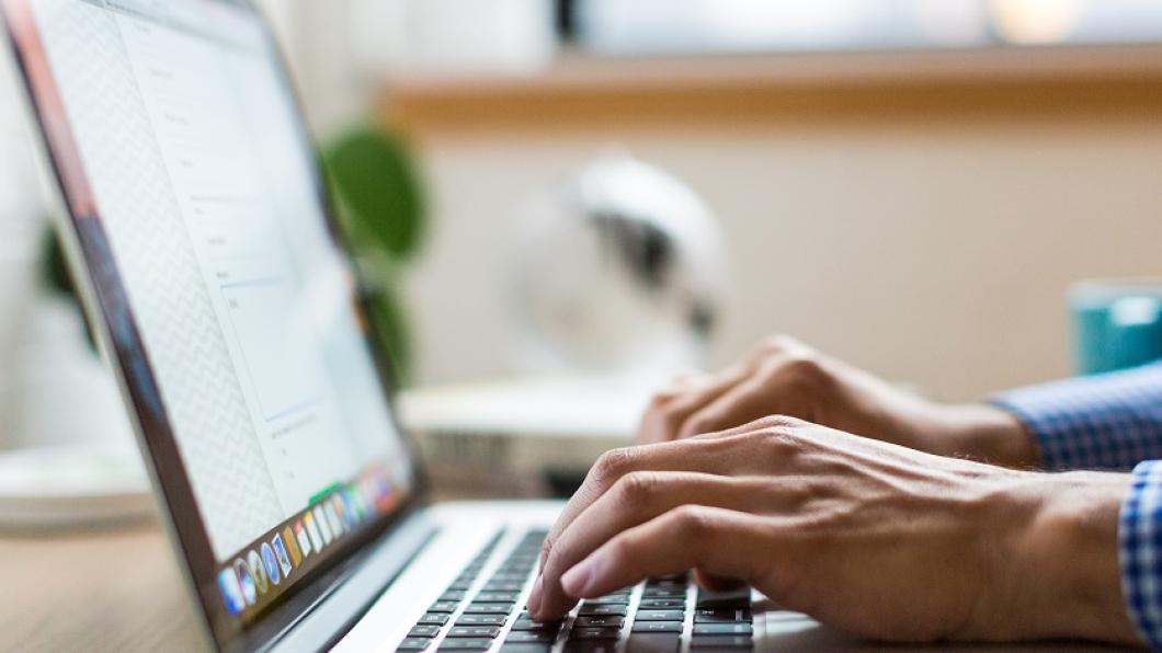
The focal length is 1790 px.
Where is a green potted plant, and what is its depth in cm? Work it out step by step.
Position in the image: (380, 226)
Edge pixels: (364, 123), (403, 384)
Apparent size = sqrt((403 - 364)^2 + (384 - 123)^2) = 264 px
True size: about 18.0 cm
Depth = focal length * true size / apparent size = 1790 * 18.0 / 264 = 122.0 cm
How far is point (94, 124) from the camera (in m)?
0.535
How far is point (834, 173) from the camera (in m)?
1.393
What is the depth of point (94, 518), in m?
0.808
